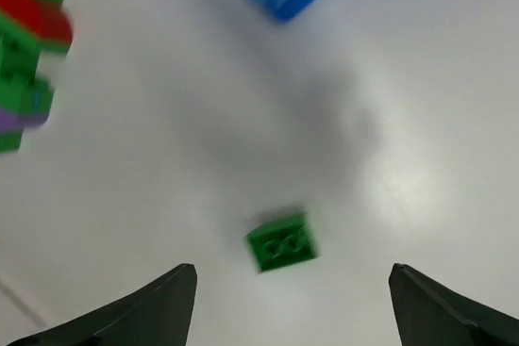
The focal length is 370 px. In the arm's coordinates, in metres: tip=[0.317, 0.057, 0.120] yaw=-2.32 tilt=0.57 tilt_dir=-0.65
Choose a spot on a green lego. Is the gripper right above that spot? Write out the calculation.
Green lego: pixel (283, 242)
Going straight down, the gripper lands at: (304, 194)
Offset right in the picture: about -0.015 m
Offset up in the picture: about -0.031 m
Picture right, in the arm's axes = (cos(yaw), sin(yaw)) = (cos(-2.32), sin(-2.32)) = (-0.681, -0.732)
Picture up, in the arm's axes = (-sin(yaw), cos(yaw)) = (0.732, -0.681)
Move = offset right * picture right + offset up * picture up = -0.015 * (-0.681, -0.732) + (-0.031) * (0.732, -0.681) = (-0.012, 0.032) m
Goal = tip + move = (0.317, 0.057) + (-0.012, 0.032) = (0.305, 0.089) m
Distance to move = sqrt((-0.012)^2 + 0.032^2) = 0.034 m
Lined up (within 0.02 m)? 0.034 >= 0.02, so no
